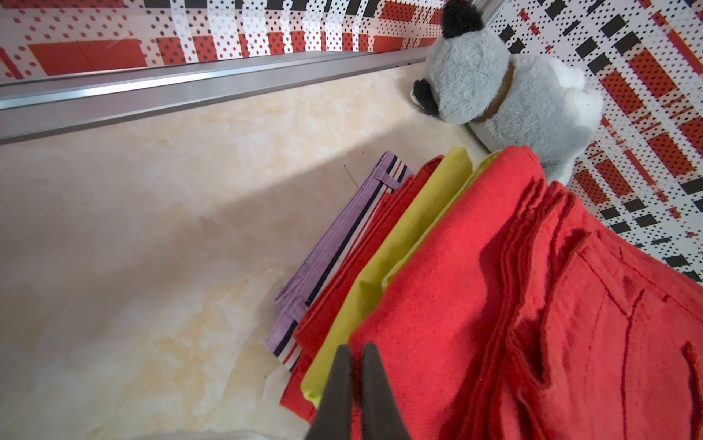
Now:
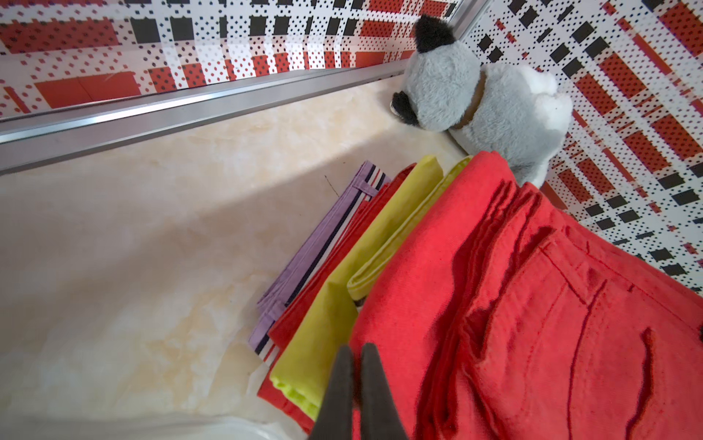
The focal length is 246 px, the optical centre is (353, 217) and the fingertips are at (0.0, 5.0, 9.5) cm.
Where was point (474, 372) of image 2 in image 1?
[537, 400]
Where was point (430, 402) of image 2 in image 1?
[466, 426]
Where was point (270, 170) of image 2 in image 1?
[286, 156]
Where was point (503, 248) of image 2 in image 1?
[541, 251]
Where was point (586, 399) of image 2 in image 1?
[640, 424]
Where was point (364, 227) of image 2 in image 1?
[392, 222]
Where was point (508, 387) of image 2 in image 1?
[574, 418]
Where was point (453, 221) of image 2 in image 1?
[479, 220]
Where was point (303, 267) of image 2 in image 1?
[323, 262]
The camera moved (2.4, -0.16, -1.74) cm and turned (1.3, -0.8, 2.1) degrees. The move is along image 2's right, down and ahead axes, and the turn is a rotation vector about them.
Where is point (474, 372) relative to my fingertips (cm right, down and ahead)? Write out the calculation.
Match in image 1: (537, 400)
Lens distortion: small
Corrected for the turn = (537, 400) rotated by (-1.3, 0.8, -2.1) degrees = (553, 404)
Parallax in x = 553 - 474 = 79 px
Pixels from centre = 553 - 353 = 200 px
Depth = (focal length * move right - pixels from centre * move ahead) / parallax = (246 * 2.4 - 200 * (-1.74)) / 79 = (590.4 - (-348)) / 79 = 938.4 / 79 = 11.9 cm
Right of the camera ≈ 5.8 cm
Down from the camera ≈ 7.0 cm
From the fingertips = (right, down, depth) - fingertips = (5.8, 7.0, 11.9) - (0.0, 5.0, 9.5) = (5.8, 2.0, 2.4) cm
Between the fingers? no
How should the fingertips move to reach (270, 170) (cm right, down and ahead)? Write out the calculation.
Match in image 1: (286, 156)
Lens distortion: small
Corrected for the turn = (286, 156) rotated by (-1.3, 0.8, -2.1) degrees = (288, 165)
Parallax in x = 288 - 270 = 18 px
Pixels from centre = 288 - 353 = -65 px
Depth = (focal length * move right - pixels from centre * move ahead) / parallax = (246 * 2.4 - (-65) * (-1.74)) / 18 = (590.4 - 113.1) / 18 = 477.3 / 18 = 26.5 cm
Right of the camera ≈ -9.0 cm
Down from the camera ≈ -4.7 cm
From the fingertips = (right, down, depth) - fingertips = (-9.0, -4.7, 26.5) - (0.0, 5.0, 9.5) = (-9.0, -9.7, 17.0) cm
Between the fingers? no
